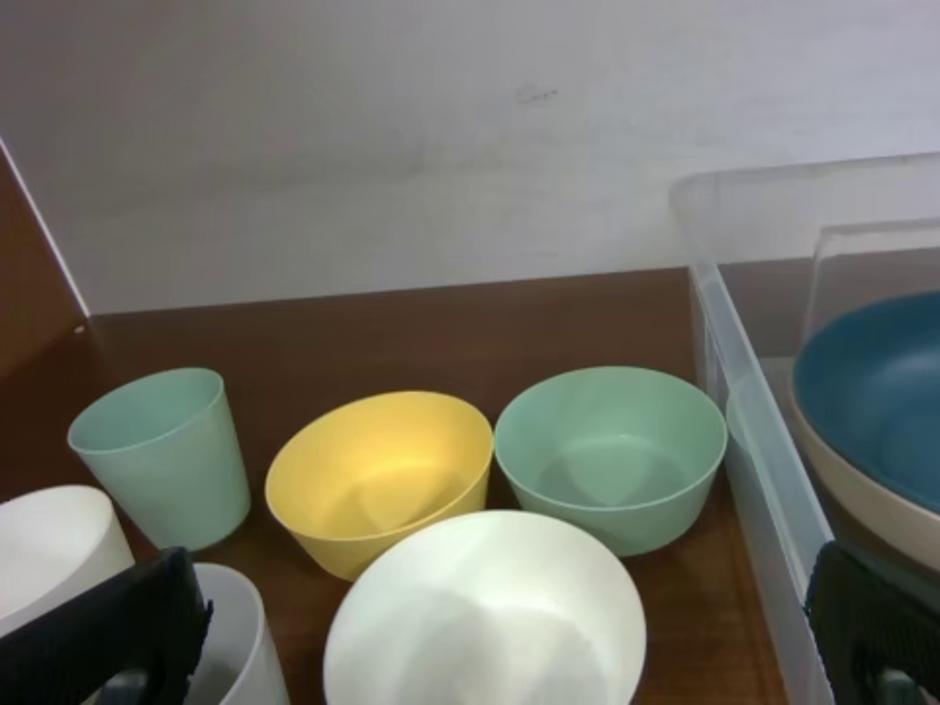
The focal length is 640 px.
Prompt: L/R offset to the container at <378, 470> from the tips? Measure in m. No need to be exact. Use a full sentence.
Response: Lining my fingers up with the container at <378, 470> takes a sideways move of 0.08 metres left.

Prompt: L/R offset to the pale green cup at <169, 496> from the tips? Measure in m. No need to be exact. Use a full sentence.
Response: Lining my fingers up with the pale green cup at <169, 496> takes a sideways move of 0.18 metres left.

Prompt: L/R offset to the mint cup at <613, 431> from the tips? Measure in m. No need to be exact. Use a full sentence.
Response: Lining my fingers up with the mint cup at <613, 431> takes a sideways move of 0.06 metres right.

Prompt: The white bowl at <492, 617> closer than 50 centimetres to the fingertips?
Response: Yes

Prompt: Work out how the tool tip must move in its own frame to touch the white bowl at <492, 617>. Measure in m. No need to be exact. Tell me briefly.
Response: It's 0.01 metres left, 0.16 metres down and 0.13 metres forward.

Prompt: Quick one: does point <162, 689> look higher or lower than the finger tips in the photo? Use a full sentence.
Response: In the photo, point <162, 689> appears lower than the finger tips.

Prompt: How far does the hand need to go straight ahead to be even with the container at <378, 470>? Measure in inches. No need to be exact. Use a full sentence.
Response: The forward offset of the container at <378, 470> from the gripper's fingertips along the gripper's pointing direction is 10 inches.

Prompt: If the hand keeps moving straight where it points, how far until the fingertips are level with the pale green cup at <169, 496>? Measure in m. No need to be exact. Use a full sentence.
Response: Ignoring sideways offset, the pale green cup at <169, 496> is ahead of the fingertips along the gripper's pointing direction by 0.19 metres.

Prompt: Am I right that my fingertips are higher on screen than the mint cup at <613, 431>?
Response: No.

